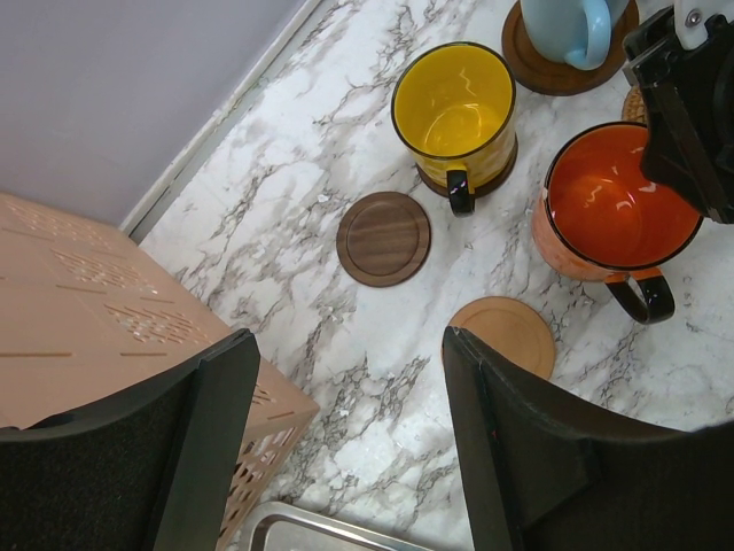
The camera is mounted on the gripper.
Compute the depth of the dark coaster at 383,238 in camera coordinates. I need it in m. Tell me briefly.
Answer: I'd estimate 0.412 m.
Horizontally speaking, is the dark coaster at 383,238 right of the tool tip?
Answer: Yes.
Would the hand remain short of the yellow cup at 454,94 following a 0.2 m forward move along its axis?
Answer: Yes.
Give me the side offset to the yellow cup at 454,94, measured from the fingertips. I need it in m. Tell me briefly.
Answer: That's 0.080 m right.
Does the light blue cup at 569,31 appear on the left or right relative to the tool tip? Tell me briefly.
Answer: The light blue cup at 569,31? right.
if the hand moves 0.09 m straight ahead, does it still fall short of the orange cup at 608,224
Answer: Yes.
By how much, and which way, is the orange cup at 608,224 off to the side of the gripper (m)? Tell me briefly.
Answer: 0.184 m right, more or less.
